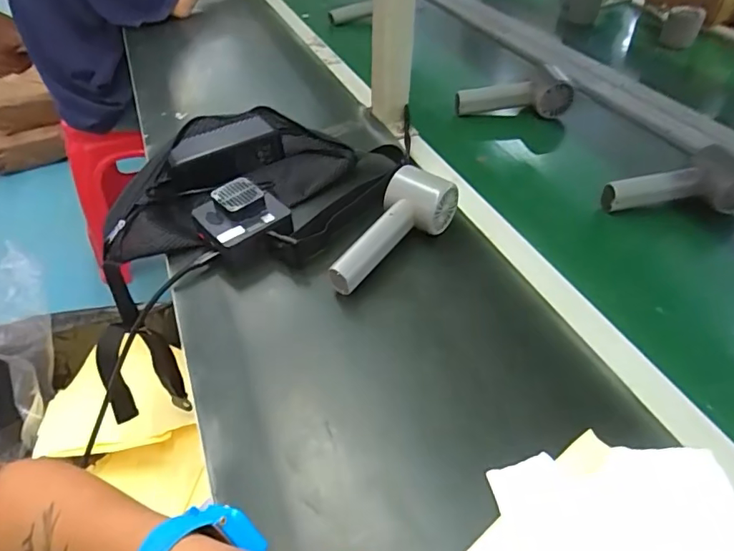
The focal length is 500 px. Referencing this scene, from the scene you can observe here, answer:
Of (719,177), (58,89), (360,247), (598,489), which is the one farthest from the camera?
(58,89)

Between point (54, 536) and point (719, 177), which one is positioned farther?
point (719, 177)

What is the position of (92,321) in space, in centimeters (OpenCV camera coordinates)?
(-42.4, 7.1, 77.2)

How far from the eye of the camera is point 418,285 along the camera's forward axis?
454 millimetres

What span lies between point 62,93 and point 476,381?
3.853 ft

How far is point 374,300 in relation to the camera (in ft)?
1.476

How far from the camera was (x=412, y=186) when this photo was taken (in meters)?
0.492

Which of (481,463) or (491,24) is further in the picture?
(491,24)

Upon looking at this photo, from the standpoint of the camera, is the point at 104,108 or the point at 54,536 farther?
the point at 104,108

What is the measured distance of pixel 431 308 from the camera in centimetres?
43.5

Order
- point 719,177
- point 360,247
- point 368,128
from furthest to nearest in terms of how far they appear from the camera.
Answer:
1. point 368,128
2. point 719,177
3. point 360,247

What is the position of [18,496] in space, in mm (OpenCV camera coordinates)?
(-189, 120, 271)

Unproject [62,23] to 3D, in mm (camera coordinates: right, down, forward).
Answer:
(-641, -531, 1053)

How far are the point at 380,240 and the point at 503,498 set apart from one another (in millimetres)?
242

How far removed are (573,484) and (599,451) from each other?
1.24 inches

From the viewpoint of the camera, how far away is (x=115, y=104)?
1.123 metres

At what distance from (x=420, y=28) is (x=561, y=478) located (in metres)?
0.943

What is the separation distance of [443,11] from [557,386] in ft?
2.963

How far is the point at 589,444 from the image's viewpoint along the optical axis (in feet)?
1.122

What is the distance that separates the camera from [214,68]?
85.6 centimetres

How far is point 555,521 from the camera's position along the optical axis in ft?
1.014

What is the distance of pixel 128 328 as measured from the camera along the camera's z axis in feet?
1.716

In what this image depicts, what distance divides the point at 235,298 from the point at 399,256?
0.161 m
